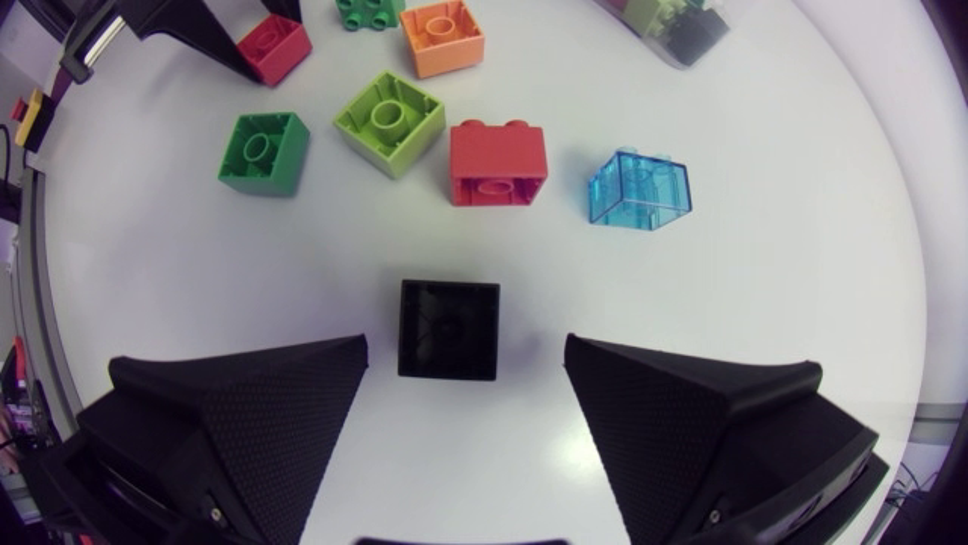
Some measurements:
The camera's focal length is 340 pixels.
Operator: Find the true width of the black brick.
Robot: about 1.2 inches
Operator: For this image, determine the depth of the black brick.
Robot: about 4.3 inches
